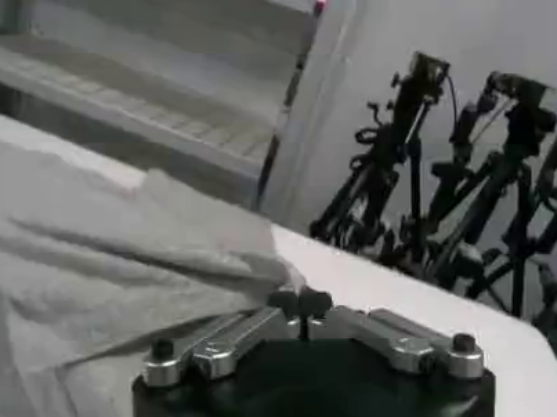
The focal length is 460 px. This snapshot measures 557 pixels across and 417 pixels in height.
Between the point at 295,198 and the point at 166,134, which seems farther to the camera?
the point at 295,198

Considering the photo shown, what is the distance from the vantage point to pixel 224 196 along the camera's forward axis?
4.640 feet

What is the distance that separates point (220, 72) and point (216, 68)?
0.056ft

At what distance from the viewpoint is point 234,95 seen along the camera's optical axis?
134.4cm

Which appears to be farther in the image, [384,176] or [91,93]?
[91,93]

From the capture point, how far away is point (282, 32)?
125.6 centimetres

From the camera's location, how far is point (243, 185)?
138.9 cm

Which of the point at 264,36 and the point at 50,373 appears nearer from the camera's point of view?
the point at 50,373

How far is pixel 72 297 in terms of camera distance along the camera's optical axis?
379 millimetres

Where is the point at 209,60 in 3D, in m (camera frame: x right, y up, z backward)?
(-0.200, 0.430, -1.324)

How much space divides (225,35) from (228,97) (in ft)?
0.567

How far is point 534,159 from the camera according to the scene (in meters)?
1.143

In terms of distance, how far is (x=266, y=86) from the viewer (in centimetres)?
131.3

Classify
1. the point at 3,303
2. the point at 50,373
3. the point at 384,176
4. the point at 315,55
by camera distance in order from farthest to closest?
the point at 315,55, the point at 384,176, the point at 3,303, the point at 50,373

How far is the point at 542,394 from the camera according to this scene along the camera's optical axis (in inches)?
18.83

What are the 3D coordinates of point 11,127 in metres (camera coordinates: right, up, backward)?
(-0.377, 0.114, -0.648)

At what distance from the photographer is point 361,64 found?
1.361 meters

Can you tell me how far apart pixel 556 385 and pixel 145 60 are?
1.288 m

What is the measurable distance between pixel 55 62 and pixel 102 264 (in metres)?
1.031

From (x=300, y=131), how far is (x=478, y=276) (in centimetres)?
62.0

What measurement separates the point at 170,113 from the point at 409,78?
586 mm

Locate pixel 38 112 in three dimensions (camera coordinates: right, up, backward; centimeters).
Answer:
(-76.8, 30.6, -146.5)

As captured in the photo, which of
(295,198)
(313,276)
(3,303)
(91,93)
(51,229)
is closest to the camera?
(3,303)
